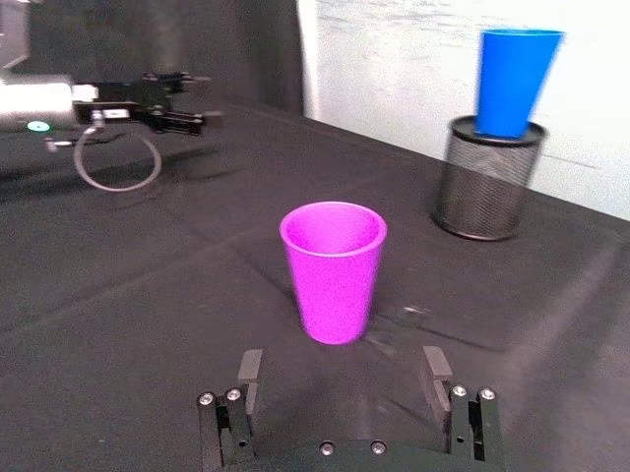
**Which is the more distant of the surface at (481,150) and the surface at (60,29)?
(1) the surface at (481,150) (2) the surface at (60,29)**
(2) the surface at (60,29)

**Which is the more distant of the surface at (417,399) and the surface at (573,86)?
(1) the surface at (417,399) (2) the surface at (573,86)**
(2) the surface at (573,86)

**Which is the more distant of the surface at (612,340) and the surface at (346,435)?
(1) the surface at (346,435) (2) the surface at (612,340)**
(2) the surface at (612,340)

**From the surface at (417,399), how far is the surface at (612,340)?
(1) 7 centimeters (2) 15 centimeters**
(2) 15 centimeters

**Find the distance between the surface at (535,41) and the camera.
(1) 107 centimeters (2) 56 centimeters (3) 29 centimeters**
(3) 29 centimeters

